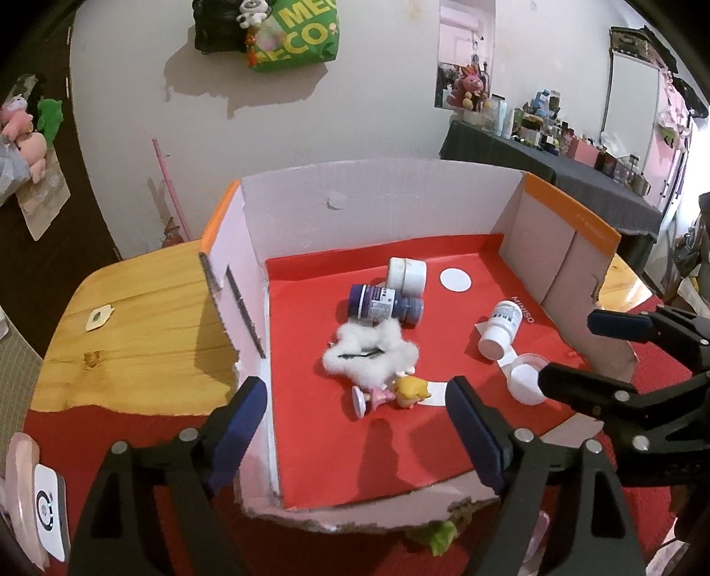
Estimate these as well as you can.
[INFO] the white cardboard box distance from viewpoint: 20.1 cm
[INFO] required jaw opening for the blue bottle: 2.4 cm
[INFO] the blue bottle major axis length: 5.8 cm
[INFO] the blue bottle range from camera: 20.4 cm
